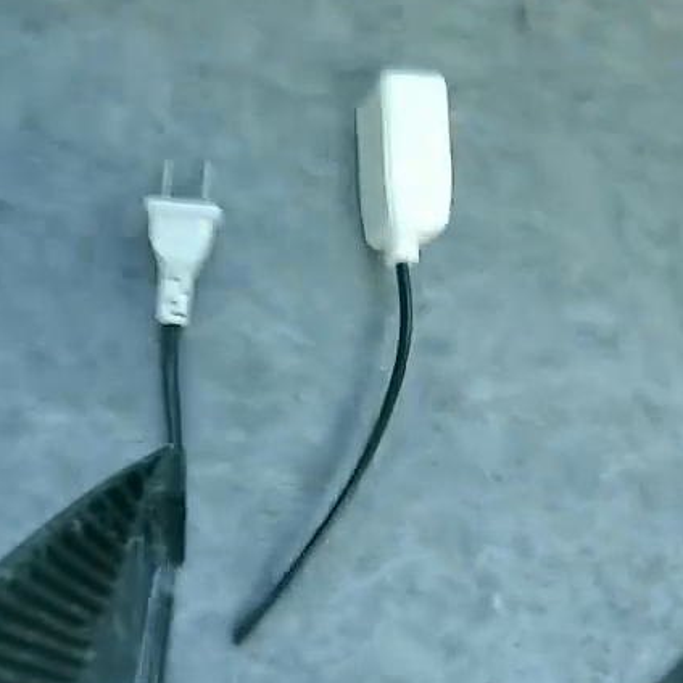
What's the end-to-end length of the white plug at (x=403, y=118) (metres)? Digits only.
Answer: 0.058
